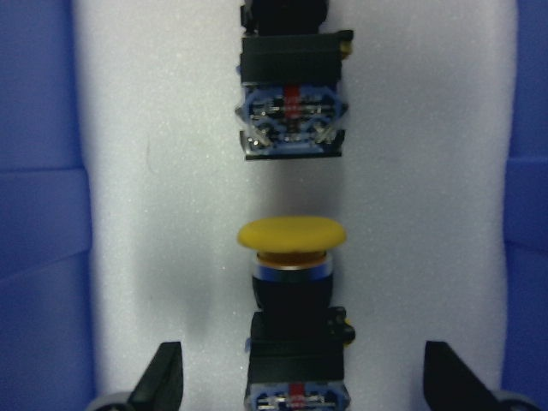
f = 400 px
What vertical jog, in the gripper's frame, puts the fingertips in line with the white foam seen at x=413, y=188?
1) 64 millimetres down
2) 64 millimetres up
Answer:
2
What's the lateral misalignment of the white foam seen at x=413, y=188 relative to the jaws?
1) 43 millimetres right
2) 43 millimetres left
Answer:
1
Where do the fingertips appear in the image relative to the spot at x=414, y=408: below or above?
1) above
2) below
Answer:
1
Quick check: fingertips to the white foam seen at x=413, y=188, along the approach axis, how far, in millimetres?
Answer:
8 millimetres
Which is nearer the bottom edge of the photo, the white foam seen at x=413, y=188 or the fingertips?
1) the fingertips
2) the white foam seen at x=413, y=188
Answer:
1
